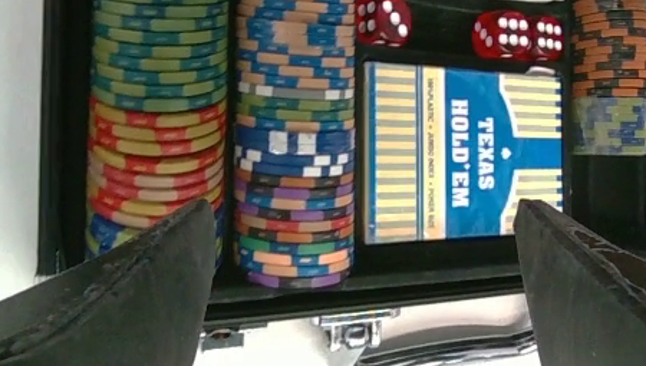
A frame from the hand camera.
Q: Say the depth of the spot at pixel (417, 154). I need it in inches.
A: about 8.8 inches
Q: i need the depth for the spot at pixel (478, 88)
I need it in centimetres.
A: about 23.4 centimetres
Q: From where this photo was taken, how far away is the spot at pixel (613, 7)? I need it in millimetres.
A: about 240 millimetres
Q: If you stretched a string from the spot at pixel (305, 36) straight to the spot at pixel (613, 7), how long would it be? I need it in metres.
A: about 0.138 metres
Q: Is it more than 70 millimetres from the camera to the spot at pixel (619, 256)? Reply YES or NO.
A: YES
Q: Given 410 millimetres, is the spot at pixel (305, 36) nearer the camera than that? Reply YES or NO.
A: YES
